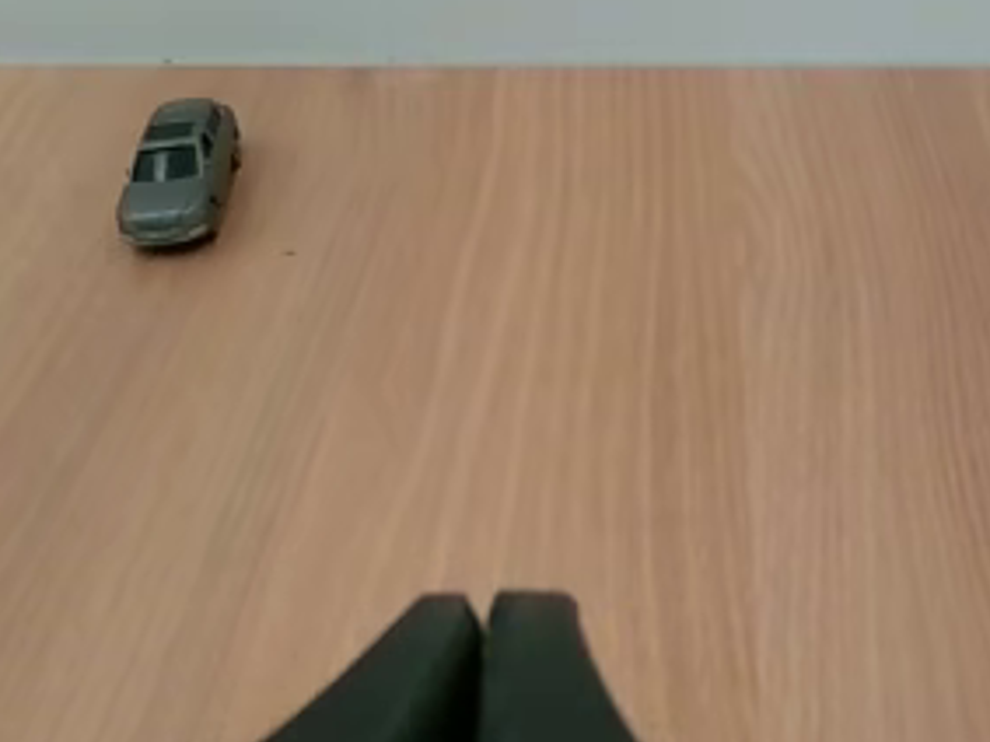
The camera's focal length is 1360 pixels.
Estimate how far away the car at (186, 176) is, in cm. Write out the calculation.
True size ~ 2.9 cm
Edge pixels: (133, 159), (229, 191)
Size in the image = sqrt((229 - 133)**2 + (191 - 159)**2) = 101 px
Depth = focal length * true size / size in the image = 1360 * 2.9 / 101 = 39.0 cm
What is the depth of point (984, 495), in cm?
31.0
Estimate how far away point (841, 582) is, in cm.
28.9
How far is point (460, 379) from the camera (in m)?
0.346
